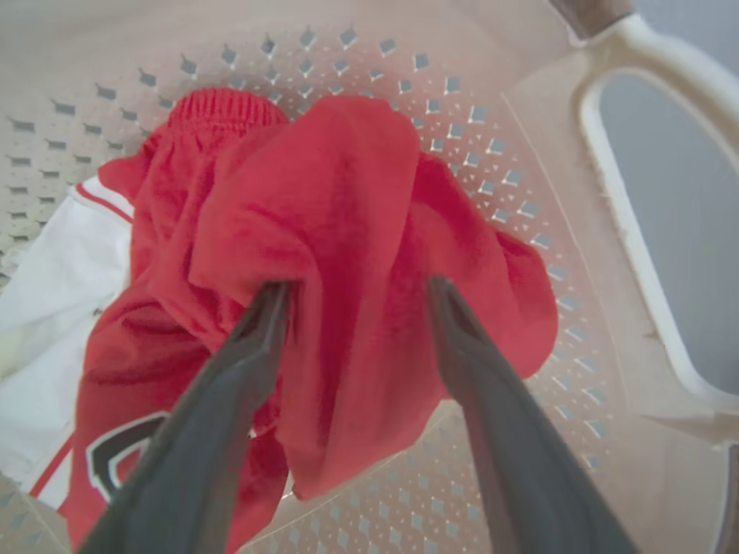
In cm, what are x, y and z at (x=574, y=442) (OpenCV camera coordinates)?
(9.1, 7.4, 16.9)

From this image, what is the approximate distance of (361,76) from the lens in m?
0.15

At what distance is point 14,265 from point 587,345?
0.26m

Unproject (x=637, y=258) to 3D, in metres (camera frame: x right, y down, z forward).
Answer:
(0.088, -0.006, 0.124)

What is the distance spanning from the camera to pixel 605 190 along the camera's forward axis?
0.12 m

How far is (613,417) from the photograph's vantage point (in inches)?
5.97

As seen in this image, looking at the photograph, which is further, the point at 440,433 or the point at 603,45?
the point at 440,433

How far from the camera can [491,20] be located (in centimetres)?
11.4

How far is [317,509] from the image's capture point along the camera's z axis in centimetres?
22.8

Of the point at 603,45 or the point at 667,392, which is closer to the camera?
the point at 603,45

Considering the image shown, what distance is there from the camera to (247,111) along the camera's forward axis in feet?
0.43

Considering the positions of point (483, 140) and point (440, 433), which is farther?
point (440, 433)

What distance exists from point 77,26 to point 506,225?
164 millimetres

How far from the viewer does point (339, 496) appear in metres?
0.23

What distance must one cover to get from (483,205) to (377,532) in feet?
0.58

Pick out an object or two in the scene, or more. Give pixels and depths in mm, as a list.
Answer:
- smooth perforated plastic basket (370, 55): 138 mm

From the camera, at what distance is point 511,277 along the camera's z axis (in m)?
0.15

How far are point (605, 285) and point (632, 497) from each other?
83mm
